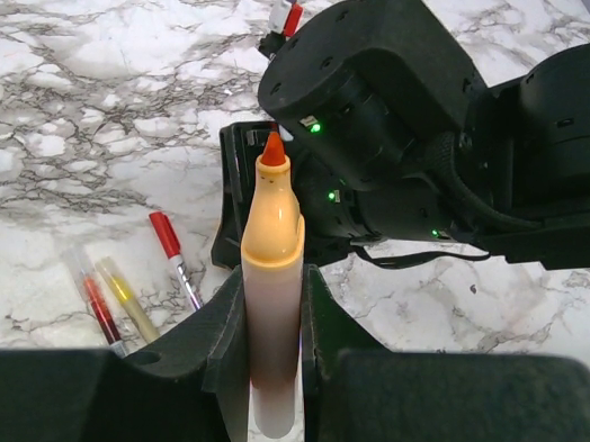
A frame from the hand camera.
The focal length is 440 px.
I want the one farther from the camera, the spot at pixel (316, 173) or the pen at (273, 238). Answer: The spot at pixel (316, 173).
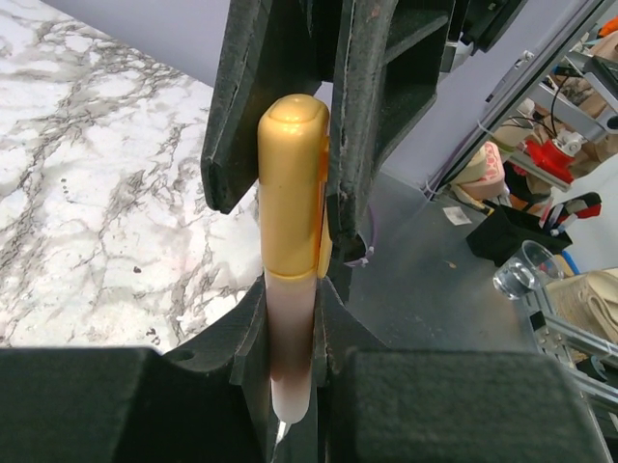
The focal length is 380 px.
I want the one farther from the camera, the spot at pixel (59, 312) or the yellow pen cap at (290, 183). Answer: The spot at pixel (59, 312).
